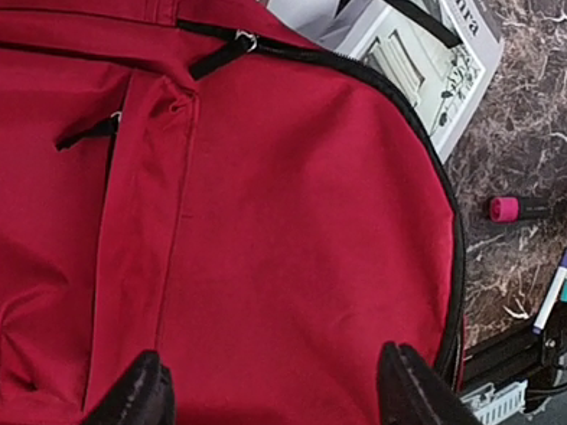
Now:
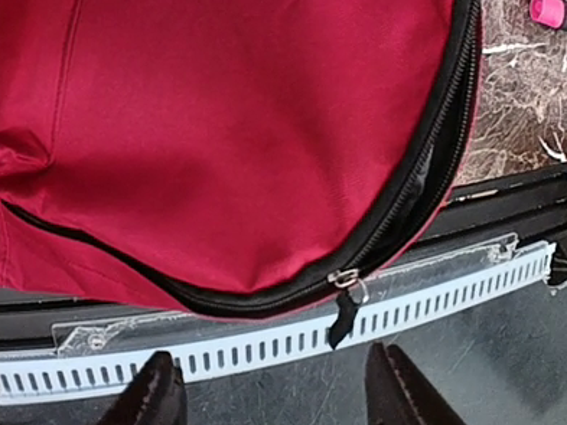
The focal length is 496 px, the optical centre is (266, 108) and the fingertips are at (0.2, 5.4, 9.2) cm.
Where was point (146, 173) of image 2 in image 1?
[236, 419]
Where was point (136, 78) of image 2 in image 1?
[219, 355]
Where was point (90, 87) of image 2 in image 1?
[180, 358]
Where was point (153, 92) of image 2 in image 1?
[235, 365]
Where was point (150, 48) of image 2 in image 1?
[230, 337]
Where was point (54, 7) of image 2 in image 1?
[147, 305]
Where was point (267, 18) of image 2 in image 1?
[321, 323]
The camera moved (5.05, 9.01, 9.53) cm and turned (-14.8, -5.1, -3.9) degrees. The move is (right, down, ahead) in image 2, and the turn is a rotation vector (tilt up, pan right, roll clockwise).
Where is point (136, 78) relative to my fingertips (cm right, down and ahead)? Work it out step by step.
Match in image 1: (219, 355)
Lens distortion: too large to triangulate
Estimated depth ~ 22.6 cm
Right of the camera ~ -6.1 cm
Down from the camera ~ -1.4 cm
Offset = (right, down, depth) - fingertips = (-6.1, -1.4, 22.6) - (0.2, 5.4, 9.2) = (-6.3, -6.8, 13.4) cm
Between the fingers? no
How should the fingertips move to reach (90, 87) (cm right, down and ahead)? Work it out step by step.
Match in image 1: (180, 358)
Lens distortion: large, but it mostly cancels out here
Without the rotation = (180, 358) rotated by (14.8, 5.1, 3.9) degrees = (219, 207)
Shift in x = 219 - 90 = 129 px
Pixels from centre = 219 - 266 = -47 px
Depth = (focal length * move right - pixels from centre * move ahead) / shift = (496 * 5.05 - (-47) * 9.53) / 129 = (2504.8 - (-447.91)) / 129 = 2952.71 / 129 = 22.9 cm
Right of the camera ~ -8.5 cm
Down from the camera ~ -1.0 cm
Offset = (right, down, depth) - fingertips = (-8.5, -1.0, 22.9) - (0.2, 5.4, 9.2) = (-8.7, -6.4, 13.7) cm
Between the fingers? no
